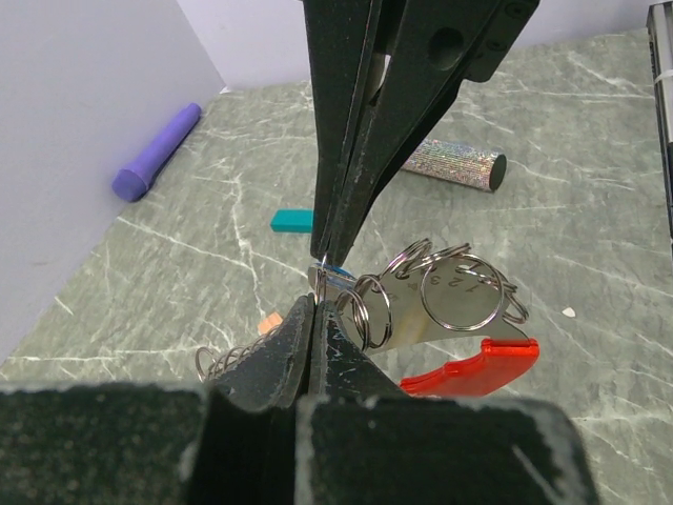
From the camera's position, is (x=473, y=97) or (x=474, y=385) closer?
(x=474, y=385)

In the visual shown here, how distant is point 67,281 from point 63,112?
237 mm

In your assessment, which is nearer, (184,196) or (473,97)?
(473,97)

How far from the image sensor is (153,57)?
2.479ft

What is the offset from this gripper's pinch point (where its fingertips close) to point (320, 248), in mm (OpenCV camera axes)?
(0, -20, 0)

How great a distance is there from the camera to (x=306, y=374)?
89 mm

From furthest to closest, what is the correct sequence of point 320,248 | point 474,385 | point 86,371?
1. point 86,371
2. point 474,385
3. point 320,248

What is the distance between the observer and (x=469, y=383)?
170 mm

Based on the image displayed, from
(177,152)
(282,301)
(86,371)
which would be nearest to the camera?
(282,301)

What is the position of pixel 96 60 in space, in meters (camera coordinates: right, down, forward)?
(-0.357, -0.285, 0.670)

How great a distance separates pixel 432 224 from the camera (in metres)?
0.472

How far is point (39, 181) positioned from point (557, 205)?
0.638 metres

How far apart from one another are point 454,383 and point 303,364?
0.100 meters

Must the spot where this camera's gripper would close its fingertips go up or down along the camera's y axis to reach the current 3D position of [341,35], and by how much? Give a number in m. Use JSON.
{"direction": "up", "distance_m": 0.071}

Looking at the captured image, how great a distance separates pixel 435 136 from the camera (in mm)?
562

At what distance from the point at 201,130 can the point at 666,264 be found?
2.305ft

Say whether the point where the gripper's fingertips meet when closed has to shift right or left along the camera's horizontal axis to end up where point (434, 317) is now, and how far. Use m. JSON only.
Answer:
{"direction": "right", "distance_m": 0.038}

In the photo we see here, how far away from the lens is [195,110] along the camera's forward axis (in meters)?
0.819

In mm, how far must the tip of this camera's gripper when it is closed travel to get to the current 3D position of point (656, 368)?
288

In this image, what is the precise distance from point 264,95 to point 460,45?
0.752 metres

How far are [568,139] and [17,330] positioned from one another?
2.329 ft

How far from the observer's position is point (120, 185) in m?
0.698

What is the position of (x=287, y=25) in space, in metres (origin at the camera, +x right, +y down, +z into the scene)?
(-0.082, -0.382, 0.765)

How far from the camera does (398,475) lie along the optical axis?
0.030 meters

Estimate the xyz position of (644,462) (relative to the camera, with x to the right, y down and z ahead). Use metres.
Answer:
(0.194, 0.132, 0.282)

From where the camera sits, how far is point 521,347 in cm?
15.4

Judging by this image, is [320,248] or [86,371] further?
[86,371]
